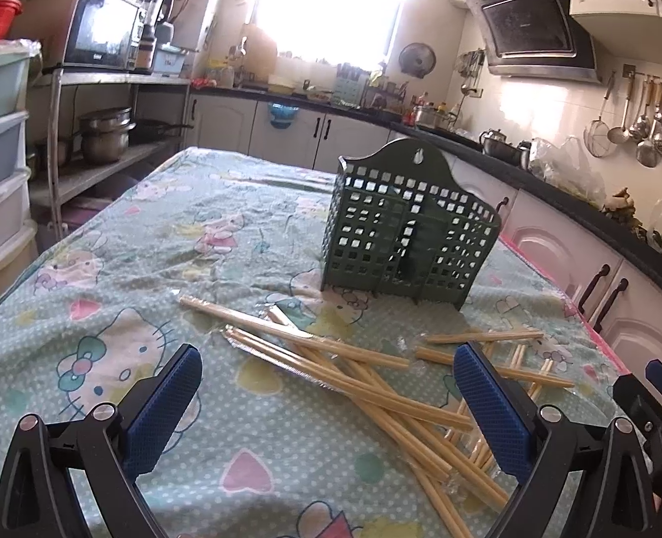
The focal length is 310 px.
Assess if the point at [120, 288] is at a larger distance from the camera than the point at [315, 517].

yep

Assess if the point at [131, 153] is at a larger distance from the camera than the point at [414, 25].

nope

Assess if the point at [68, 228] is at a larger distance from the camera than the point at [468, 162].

nope

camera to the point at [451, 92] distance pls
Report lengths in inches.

80 in

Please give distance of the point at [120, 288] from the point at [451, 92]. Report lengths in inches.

100 in

